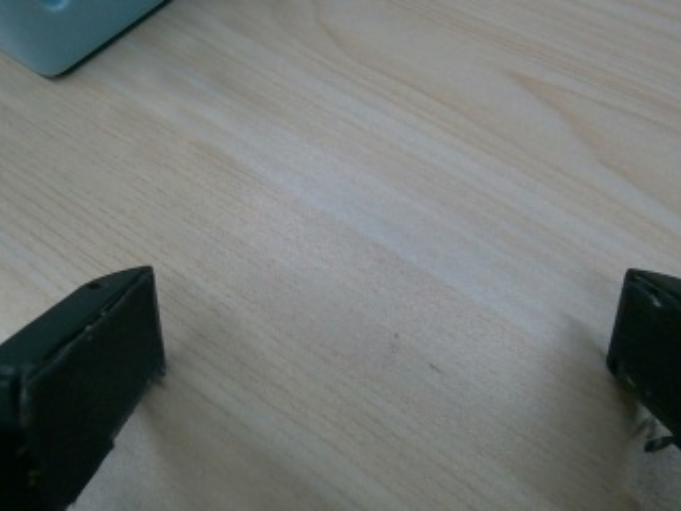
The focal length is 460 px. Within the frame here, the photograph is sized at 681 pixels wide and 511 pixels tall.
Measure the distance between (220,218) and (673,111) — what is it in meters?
0.130

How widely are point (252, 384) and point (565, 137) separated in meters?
0.104

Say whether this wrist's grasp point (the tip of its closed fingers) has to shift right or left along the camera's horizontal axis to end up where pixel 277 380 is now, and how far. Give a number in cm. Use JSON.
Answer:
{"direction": "left", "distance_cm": 2.3}

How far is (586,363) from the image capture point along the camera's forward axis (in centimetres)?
9.9

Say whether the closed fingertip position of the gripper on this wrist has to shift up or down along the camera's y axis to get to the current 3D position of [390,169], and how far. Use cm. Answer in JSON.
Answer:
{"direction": "up", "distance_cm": 2.9}

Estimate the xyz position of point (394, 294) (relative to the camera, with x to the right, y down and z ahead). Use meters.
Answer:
(0.012, 0.009, 0.106)

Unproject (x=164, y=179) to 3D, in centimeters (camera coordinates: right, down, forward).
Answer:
(-4.6, -2.0, 12.2)

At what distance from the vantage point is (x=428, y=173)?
121mm

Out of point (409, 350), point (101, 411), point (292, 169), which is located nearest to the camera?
point (101, 411)

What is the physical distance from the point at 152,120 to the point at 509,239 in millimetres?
102

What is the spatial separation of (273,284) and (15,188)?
0.075m

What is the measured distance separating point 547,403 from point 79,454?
0.085m

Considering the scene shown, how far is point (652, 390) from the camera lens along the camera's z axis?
0.075 metres

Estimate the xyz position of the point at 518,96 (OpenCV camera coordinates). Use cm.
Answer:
(5.2, -4.6, 13.3)

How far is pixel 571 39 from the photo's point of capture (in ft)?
0.473

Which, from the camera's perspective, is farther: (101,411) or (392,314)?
(392,314)

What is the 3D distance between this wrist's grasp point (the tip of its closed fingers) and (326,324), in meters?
0.018

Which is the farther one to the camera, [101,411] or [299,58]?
[299,58]

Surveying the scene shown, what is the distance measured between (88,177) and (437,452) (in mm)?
109

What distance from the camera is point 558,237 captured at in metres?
0.112

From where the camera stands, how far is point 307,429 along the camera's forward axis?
0.307 feet

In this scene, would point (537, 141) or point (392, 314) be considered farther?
point (537, 141)

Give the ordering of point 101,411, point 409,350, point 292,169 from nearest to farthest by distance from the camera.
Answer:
point 101,411 < point 409,350 < point 292,169

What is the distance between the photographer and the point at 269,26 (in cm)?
14.8

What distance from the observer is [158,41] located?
145mm

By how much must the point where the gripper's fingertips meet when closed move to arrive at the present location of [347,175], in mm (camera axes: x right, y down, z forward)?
(-8, -27, 9)

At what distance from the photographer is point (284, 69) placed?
139mm
